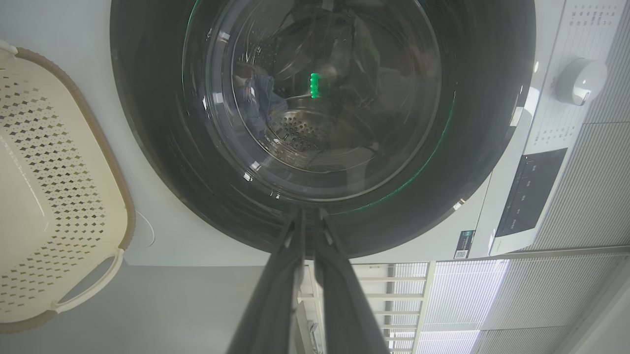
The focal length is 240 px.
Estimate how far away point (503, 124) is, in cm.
28.8
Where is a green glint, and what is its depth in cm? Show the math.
Location: (313, 74)
Opposite edges: (314, 98), (315, 73)
Size in pixels = sqrt((315 - 314)^2 + (98 - 73)^2) = 25 px
Physical size: about 3.5 cm
Depth = focal length * physical size / size in pixels = 240 * 3.5 / 25 = 33.6 cm
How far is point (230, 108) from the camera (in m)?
0.36
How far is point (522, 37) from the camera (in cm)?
24.5
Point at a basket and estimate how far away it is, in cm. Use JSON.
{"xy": [66, 205], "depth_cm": 37.7}
